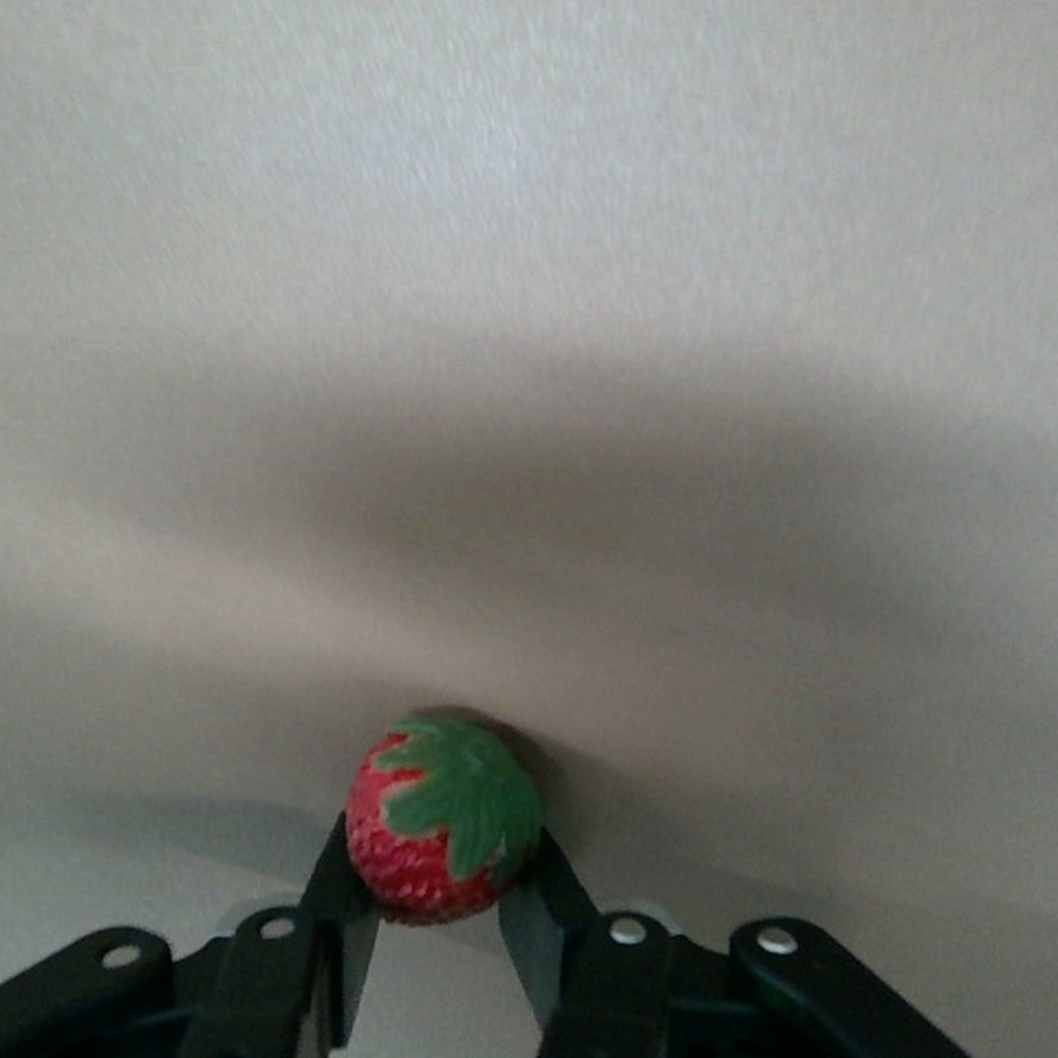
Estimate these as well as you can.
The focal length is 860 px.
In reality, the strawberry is 1.2 inches wide.
